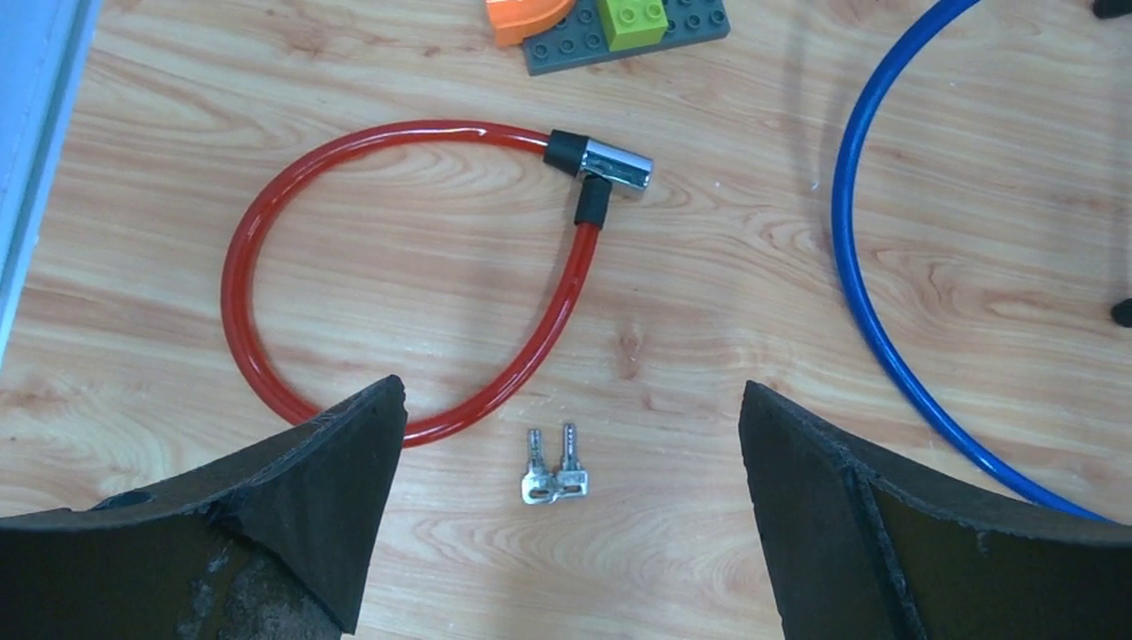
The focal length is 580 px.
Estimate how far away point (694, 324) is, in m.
0.343
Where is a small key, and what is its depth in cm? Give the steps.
Pixel: (539, 487)
Edge pixels: (540, 431), (540, 503)
Apparent size = 503 − 431 = 72 px
Real size ≈ 4.0 cm
Depth = focal length × real size ÷ apparent size = 580 × 4.0 ÷ 72 = 32.2 cm
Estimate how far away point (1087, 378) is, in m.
0.375
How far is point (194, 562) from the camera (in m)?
0.065
